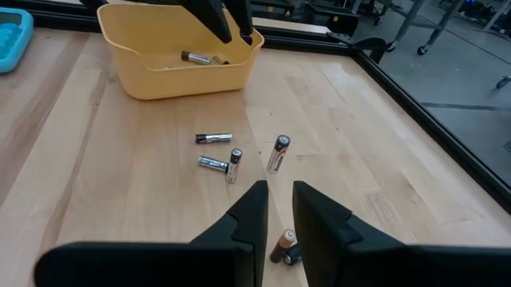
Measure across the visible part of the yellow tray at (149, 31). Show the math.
Real span ≈ 17.8 cm
Edge pixels: (110, 50), (255, 55)
Span in pixels = sqrt((255 - 110)^2 + (55 - 50)^2) = 145 px
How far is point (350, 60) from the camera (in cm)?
57.4
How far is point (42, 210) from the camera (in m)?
0.210
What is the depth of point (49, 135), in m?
0.266
